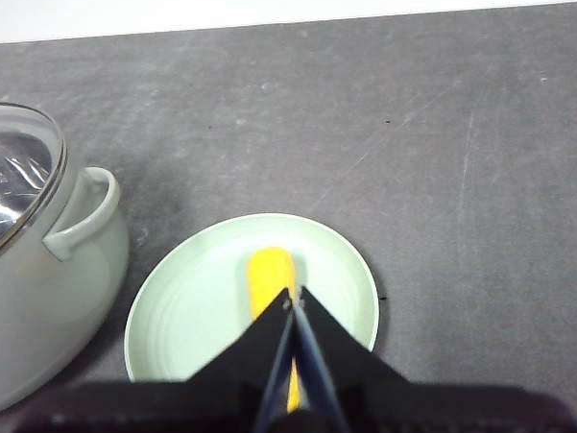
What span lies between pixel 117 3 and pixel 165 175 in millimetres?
444

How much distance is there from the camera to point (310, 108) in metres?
0.566

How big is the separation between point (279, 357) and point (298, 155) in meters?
0.425

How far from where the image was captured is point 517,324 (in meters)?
0.331

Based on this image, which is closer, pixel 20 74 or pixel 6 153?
pixel 6 153

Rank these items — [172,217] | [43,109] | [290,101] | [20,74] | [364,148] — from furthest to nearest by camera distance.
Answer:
[20,74], [43,109], [290,101], [364,148], [172,217]

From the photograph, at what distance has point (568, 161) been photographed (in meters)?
0.436

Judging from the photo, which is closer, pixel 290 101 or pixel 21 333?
pixel 21 333

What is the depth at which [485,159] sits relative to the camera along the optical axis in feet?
1.490

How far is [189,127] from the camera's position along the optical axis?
57.7 centimetres

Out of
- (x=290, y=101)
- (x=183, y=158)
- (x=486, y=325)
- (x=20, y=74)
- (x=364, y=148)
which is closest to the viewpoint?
(x=486, y=325)

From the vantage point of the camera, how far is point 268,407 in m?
0.083

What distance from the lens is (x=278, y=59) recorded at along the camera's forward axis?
66.4 centimetres

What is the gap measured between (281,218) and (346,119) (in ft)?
0.641

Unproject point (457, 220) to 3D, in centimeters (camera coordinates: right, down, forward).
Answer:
(15.9, 0.4, 40.7)

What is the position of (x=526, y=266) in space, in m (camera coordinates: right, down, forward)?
(0.200, 0.042, 0.364)

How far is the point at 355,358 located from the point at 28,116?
1.307 ft

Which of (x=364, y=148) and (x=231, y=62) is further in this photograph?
(x=231, y=62)

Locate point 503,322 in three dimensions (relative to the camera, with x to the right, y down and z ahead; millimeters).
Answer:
(166, 82, 334)

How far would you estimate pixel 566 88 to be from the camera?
0.514 m

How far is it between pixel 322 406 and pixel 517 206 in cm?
38.5

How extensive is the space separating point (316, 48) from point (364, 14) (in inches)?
4.79

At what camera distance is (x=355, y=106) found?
21.83 inches
